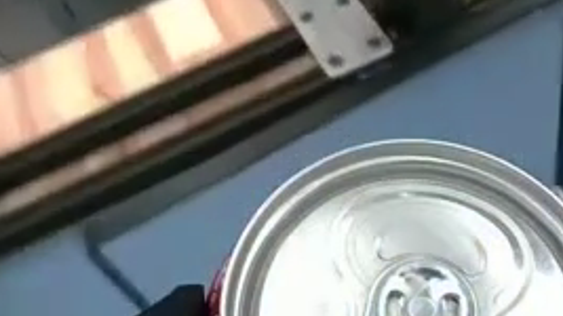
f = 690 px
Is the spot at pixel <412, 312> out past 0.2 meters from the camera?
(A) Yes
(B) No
B
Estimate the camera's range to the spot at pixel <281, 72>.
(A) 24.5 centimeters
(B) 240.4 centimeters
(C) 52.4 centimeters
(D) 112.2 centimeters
C
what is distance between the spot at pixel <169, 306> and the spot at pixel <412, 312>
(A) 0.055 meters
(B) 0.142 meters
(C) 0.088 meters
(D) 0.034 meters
D
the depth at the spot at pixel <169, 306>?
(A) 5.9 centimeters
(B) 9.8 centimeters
B
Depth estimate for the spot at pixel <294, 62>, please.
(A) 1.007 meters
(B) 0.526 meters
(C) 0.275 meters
B
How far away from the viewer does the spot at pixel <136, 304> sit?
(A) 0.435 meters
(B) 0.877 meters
A
